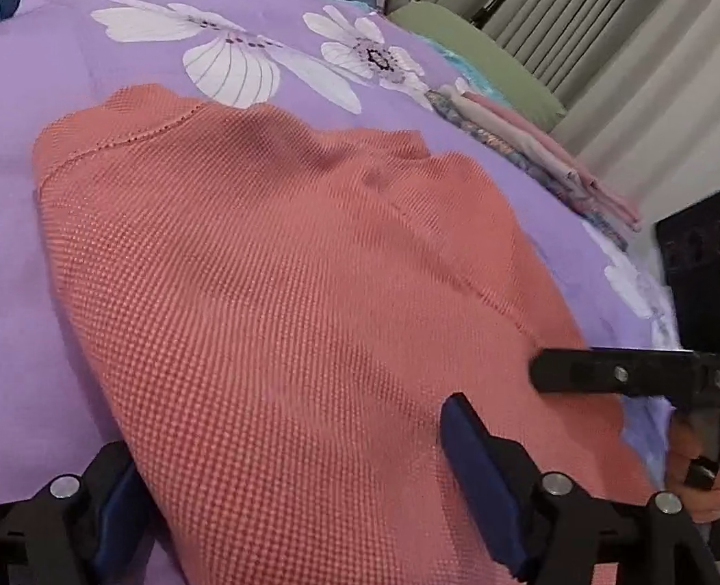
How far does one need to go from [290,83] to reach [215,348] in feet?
0.643

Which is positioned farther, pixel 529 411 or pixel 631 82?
pixel 631 82

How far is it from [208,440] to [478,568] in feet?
0.257

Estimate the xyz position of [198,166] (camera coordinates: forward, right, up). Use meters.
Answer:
(0.117, -0.048, 0.038)

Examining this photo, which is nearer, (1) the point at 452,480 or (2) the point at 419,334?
(1) the point at 452,480

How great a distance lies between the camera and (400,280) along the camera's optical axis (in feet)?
0.468

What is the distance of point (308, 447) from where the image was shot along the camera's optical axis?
0.085 meters

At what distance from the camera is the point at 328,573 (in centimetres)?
6.9

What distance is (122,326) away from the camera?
3.11 inches

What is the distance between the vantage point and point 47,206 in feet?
0.296

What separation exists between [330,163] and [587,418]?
0.494 feet

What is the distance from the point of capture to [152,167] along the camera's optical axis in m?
0.106

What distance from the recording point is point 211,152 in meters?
0.123

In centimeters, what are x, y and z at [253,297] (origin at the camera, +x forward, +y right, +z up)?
(10.3, -2.6, -0.1)

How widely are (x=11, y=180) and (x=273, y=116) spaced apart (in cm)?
10.0

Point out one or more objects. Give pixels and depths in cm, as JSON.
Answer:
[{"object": "orange knitted garment", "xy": [287, 327], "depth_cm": 10.3}]

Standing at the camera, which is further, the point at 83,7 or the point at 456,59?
the point at 456,59

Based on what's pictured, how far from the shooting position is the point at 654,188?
887 mm
